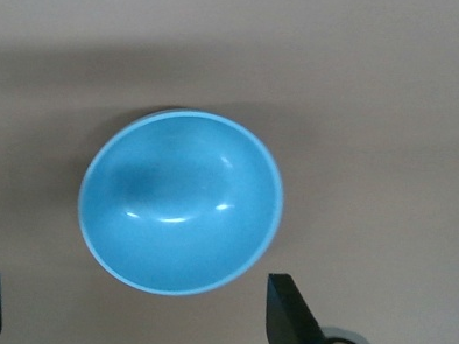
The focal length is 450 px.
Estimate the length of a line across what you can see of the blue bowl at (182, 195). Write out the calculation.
Real span ≈ 13.4 cm
Opposite edges: (79, 202), (282, 202)
Span in pixels = 282 - 79 = 203 px
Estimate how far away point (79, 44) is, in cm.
31.3
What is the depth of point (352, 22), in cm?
32.6
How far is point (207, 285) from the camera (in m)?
0.316
